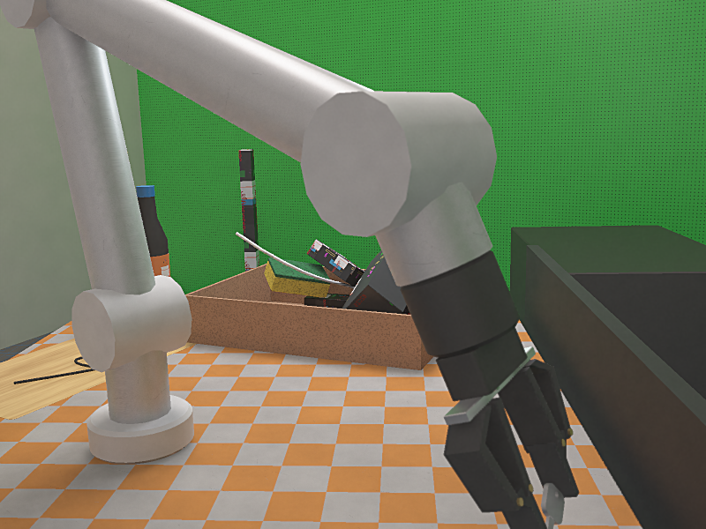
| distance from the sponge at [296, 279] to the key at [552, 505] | 0.73 m |
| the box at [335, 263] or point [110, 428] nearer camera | point [110, 428] |
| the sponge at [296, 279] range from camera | 1.13 m |
